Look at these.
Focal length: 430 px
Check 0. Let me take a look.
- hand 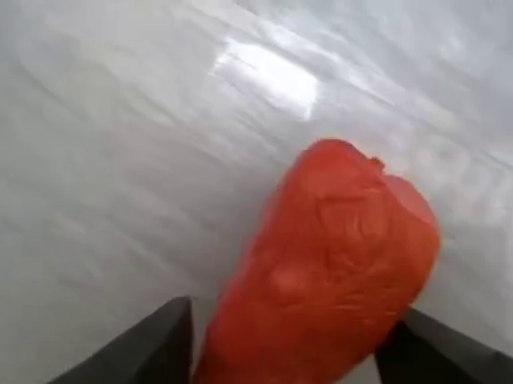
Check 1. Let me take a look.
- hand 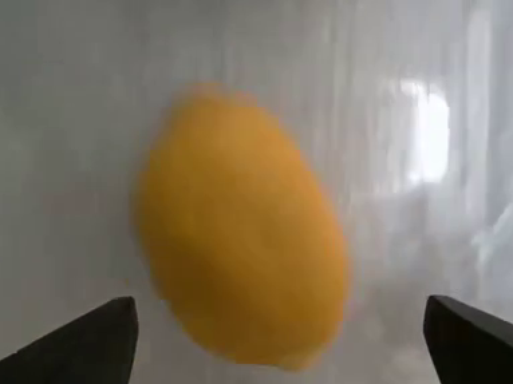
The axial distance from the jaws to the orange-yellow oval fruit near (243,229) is 2in.
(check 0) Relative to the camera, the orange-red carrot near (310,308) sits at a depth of 3in.
